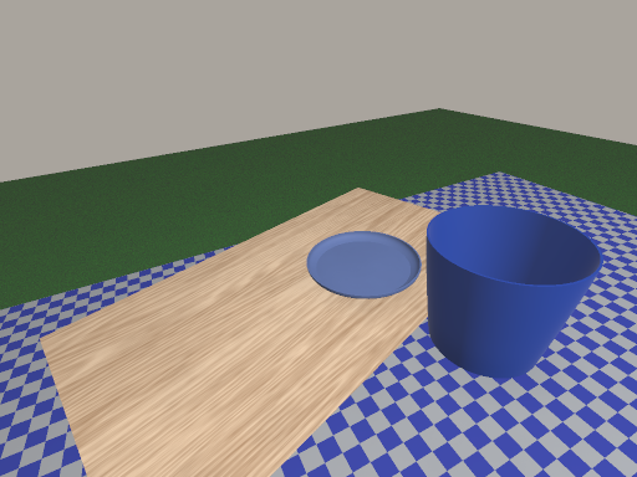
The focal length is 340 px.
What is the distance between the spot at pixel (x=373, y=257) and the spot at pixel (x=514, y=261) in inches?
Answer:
7.6 in
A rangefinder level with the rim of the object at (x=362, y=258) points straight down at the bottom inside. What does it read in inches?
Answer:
0.5 in
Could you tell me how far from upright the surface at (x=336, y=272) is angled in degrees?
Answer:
90 deg
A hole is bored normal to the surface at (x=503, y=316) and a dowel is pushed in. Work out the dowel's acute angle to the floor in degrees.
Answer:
6 deg
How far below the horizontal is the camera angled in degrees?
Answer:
31 deg
